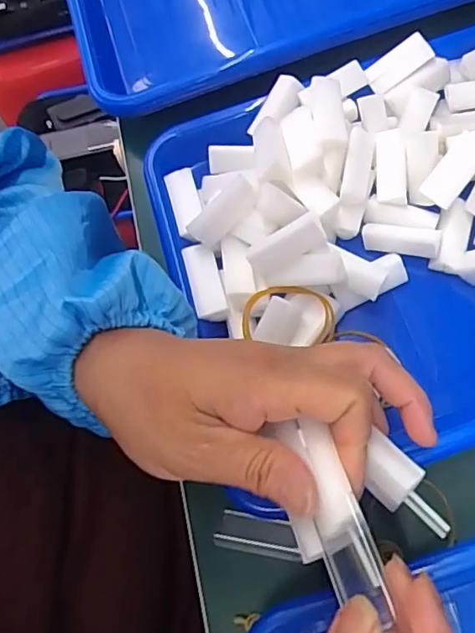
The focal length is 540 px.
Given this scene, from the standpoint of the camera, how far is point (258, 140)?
0.332 m

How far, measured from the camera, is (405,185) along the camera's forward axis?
0.329m

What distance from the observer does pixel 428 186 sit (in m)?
0.303

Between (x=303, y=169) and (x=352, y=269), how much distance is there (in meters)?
0.065

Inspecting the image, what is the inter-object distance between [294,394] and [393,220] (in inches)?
6.23

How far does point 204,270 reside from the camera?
0.330 m

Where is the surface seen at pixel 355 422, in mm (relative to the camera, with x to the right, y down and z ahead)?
(46, 37, 207)

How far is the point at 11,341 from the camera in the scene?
0.793 feet

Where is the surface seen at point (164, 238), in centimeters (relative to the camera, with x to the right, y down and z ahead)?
(-4.3, -5.3, 34.1)

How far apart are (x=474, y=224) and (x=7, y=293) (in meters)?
0.254

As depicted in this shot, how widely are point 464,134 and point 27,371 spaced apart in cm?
26.3

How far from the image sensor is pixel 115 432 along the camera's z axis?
23.5 cm

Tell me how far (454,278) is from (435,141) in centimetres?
8.6

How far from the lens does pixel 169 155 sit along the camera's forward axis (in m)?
0.361

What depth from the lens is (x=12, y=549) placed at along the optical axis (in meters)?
0.283

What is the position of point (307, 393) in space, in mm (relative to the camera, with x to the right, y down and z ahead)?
(28, 26, 208)

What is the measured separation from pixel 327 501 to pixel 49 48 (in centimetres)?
90.5

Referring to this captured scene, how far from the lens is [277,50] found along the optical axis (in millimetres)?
346
